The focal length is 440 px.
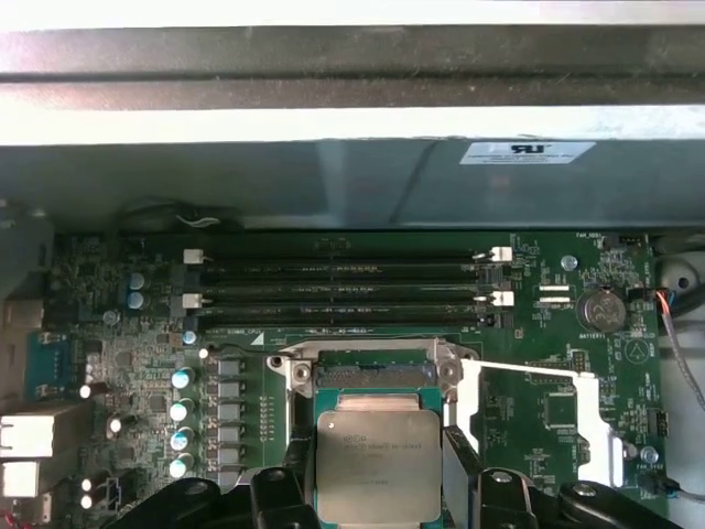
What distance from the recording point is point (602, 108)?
0.069 metres

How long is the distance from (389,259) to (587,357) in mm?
110

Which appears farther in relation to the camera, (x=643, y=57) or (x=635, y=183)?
(x=635, y=183)

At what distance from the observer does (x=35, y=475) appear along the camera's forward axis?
181 mm

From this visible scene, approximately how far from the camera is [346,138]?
6.9 centimetres

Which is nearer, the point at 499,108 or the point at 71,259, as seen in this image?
the point at 499,108

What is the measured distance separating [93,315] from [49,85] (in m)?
0.173

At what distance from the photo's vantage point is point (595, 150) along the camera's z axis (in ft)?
0.356

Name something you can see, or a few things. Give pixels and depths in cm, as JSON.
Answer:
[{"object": "cpu", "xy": [377, 461], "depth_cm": 14.4}]

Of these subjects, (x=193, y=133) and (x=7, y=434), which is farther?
(x=7, y=434)

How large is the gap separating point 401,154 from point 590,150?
48 mm

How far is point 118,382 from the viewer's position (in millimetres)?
211

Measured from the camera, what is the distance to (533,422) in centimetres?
21.1

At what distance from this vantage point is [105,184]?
0.141 meters

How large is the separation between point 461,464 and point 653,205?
0.134m

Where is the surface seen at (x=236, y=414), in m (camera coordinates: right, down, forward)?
(-0.055, 0.068, 0.203)

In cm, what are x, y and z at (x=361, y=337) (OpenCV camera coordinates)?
(0.4, 3.3, 21.2)

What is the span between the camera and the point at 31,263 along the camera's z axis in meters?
0.170
